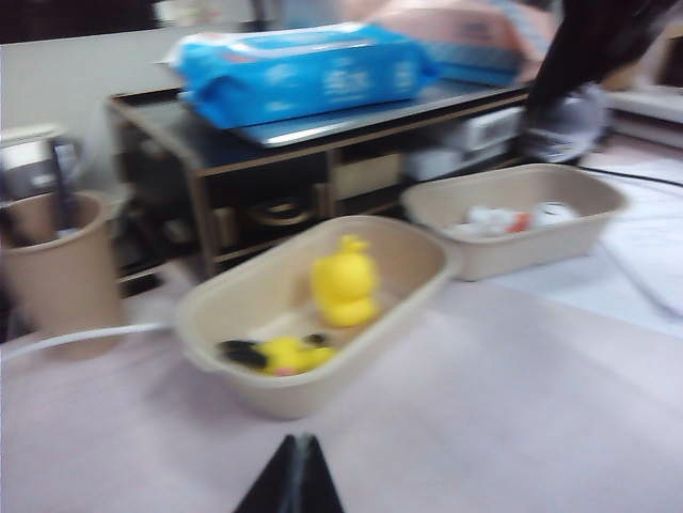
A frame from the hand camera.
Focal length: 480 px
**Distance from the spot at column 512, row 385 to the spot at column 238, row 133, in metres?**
Roughly 0.251 m.

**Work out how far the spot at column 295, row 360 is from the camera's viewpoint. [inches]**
Roughly 10.8 in.

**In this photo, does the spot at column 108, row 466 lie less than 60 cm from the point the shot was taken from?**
Yes.

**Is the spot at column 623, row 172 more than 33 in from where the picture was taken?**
No.

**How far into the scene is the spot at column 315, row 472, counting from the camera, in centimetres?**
Roughly 8.4 cm.

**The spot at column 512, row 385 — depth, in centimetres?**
Roughly 29.4 cm.

